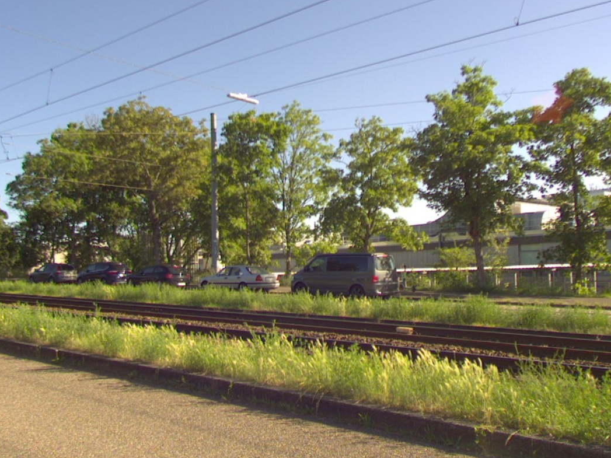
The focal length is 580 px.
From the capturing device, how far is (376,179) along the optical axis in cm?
3450

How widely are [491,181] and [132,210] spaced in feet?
123

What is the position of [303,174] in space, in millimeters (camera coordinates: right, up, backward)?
(-172, 3838, -42706)

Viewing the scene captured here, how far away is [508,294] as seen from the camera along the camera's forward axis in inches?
1018

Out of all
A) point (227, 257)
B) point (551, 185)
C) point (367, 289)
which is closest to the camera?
point (367, 289)

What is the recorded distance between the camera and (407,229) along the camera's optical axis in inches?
1395

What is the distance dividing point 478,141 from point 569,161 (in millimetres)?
5491

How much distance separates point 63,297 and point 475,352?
1888cm

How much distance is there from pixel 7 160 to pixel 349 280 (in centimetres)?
1576

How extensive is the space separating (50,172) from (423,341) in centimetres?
4269

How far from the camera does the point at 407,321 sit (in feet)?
45.2

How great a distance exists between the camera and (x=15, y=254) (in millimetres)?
62401

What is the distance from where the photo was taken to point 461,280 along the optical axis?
28.3 meters

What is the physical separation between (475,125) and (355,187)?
9603 millimetres

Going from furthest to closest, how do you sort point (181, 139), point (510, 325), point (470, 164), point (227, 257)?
point (227, 257) > point (181, 139) > point (470, 164) > point (510, 325)

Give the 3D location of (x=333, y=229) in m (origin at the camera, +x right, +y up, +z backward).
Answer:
(1.62, -0.05, -34.40)

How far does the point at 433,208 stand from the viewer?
26.5 m

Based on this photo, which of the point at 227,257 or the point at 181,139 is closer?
the point at 181,139

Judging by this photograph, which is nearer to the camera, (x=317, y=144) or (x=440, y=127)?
(x=440, y=127)

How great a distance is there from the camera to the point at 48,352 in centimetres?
854

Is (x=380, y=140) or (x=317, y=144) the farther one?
(x=317, y=144)

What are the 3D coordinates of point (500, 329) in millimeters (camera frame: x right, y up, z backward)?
(4000, -2022, -12123)

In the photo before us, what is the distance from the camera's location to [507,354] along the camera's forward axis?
9.02m
